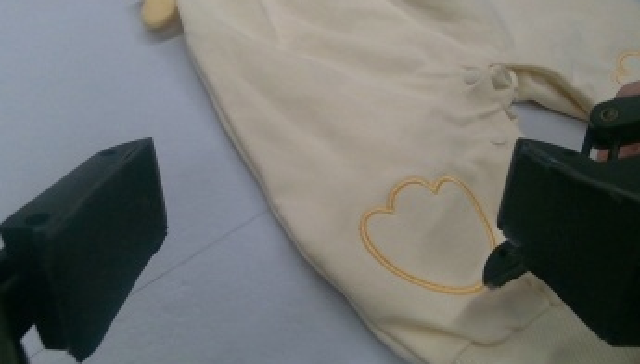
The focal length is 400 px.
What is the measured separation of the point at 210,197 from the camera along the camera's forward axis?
18.9 centimetres

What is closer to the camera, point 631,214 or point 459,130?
point 631,214

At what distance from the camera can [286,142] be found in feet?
0.65

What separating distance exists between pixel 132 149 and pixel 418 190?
0.449ft

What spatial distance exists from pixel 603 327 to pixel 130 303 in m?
0.15

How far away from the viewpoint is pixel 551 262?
8.3cm

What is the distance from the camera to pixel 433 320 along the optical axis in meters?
0.15

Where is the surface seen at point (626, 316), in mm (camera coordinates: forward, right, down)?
(69, 52, 23)

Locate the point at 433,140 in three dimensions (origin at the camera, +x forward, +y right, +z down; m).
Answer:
(0.211, 0.058, -0.021)

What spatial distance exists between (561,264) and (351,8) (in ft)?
0.77

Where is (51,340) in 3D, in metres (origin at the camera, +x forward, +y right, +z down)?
(0.065, -0.046, 0.027)

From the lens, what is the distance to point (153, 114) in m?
0.21

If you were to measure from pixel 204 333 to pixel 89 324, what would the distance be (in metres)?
0.09

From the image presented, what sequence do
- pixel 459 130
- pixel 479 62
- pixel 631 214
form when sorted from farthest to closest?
pixel 479 62 → pixel 459 130 → pixel 631 214

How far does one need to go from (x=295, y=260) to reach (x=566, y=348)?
111 mm

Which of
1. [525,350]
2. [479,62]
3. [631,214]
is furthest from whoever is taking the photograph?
[479,62]

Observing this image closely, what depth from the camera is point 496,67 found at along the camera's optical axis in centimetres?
23.9

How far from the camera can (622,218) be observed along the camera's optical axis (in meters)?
0.07

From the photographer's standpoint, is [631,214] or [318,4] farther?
[318,4]

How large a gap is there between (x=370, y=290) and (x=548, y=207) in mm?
88

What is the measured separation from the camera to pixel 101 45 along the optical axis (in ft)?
0.79

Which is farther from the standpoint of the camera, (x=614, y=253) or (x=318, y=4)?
(x=318, y=4)

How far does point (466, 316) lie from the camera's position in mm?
155
